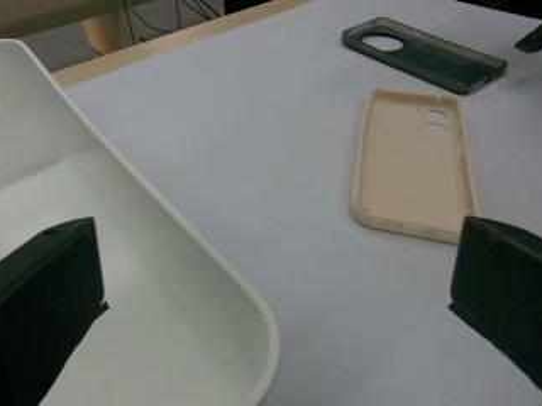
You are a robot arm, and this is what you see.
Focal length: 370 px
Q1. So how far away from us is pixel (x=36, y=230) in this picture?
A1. Measured from the camera, pixel (x=36, y=230) is 23.4 cm away.

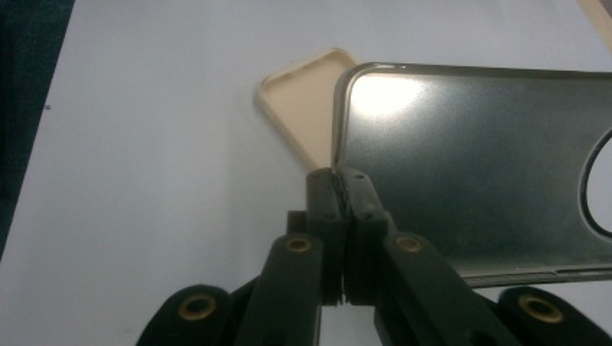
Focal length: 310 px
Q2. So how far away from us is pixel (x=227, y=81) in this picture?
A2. Measured from the camera, pixel (x=227, y=81) is 20.8 cm away.

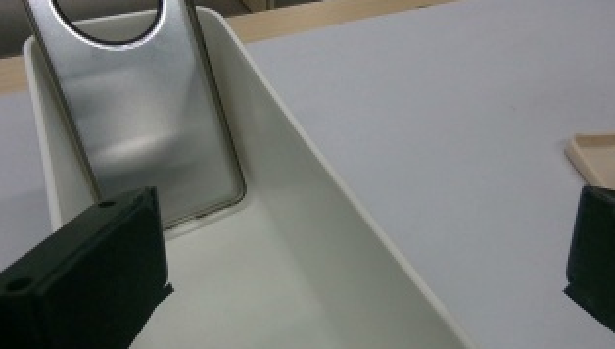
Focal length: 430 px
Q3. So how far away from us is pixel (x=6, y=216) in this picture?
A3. Measured from the camera, pixel (x=6, y=216) is 25.8 cm away.

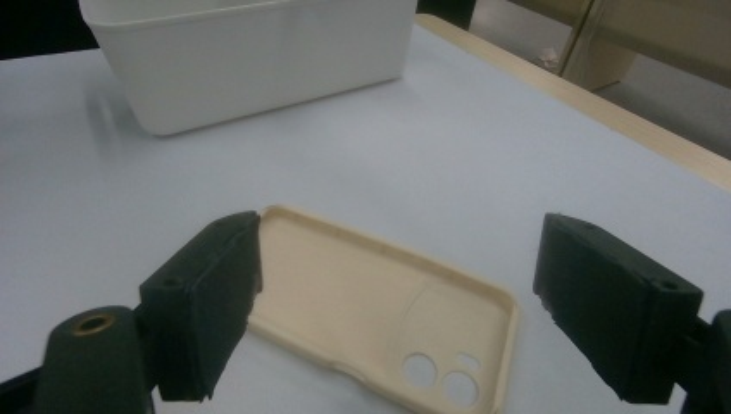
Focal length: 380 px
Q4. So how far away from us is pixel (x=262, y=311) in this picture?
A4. Measured from the camera, pixel (x=262, y=311) is 20.6 cm away.

